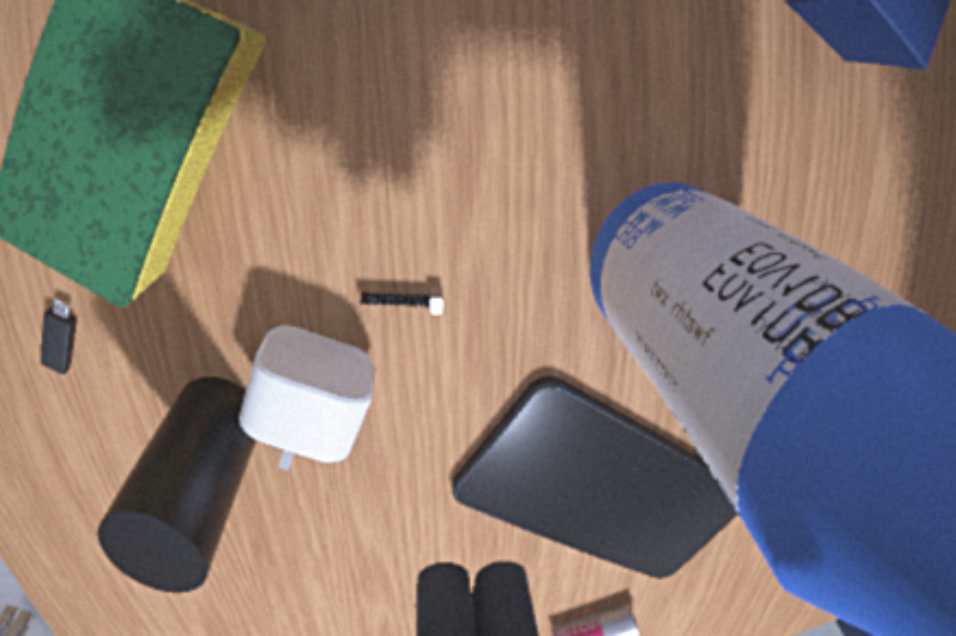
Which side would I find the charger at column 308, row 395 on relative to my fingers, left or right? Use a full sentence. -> To grasp the charger at column 308, row 395, the jaws have to slide left.
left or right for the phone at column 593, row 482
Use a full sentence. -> The phone at column 593, row 482 lies to the gripper's right.
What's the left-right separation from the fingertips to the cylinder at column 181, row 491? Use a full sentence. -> In the left-right direction, the cylinder at column 181, row 491 is displaced from the claw by 0.088 meters to the left.
